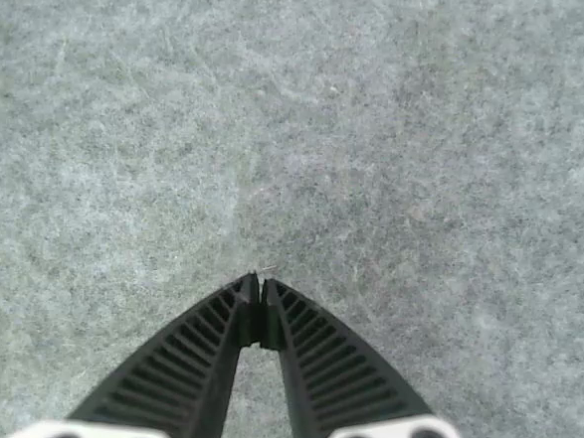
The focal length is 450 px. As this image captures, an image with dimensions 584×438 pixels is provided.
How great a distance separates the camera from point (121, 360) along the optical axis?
0.162 meters

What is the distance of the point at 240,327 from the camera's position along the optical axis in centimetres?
11.7

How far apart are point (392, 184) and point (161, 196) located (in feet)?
0.291

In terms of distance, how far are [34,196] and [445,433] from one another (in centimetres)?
16.6

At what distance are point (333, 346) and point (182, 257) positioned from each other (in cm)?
8.4

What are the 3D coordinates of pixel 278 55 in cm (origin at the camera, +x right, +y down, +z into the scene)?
(-0.6, -6.6, 18.2)

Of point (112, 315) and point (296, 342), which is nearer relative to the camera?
point (296, 342)

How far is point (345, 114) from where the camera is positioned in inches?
6.96

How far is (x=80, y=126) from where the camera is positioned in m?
0.179

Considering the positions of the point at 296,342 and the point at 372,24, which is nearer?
the point at 296,342

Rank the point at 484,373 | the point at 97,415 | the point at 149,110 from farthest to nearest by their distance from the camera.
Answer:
the point at 149,110 > the point at 484,373 > the point at 97,415

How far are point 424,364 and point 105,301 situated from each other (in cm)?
11.7

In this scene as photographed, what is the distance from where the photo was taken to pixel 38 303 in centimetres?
16.7

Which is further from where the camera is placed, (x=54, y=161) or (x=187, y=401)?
(x=54, y=161)

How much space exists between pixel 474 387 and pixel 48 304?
0.510 feet

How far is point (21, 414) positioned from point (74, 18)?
15.6cm

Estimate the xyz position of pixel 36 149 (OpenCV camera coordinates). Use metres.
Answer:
(-0.101, -0.028, 0.177)

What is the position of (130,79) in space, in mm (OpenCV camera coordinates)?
(-65, -56, 182)

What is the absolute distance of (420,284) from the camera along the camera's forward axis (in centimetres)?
16.5

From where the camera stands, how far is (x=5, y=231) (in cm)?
17.2

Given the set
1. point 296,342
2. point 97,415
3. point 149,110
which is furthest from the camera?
point 149,110

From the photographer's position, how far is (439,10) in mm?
184

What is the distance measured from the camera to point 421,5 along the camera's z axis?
18.5 centimetres
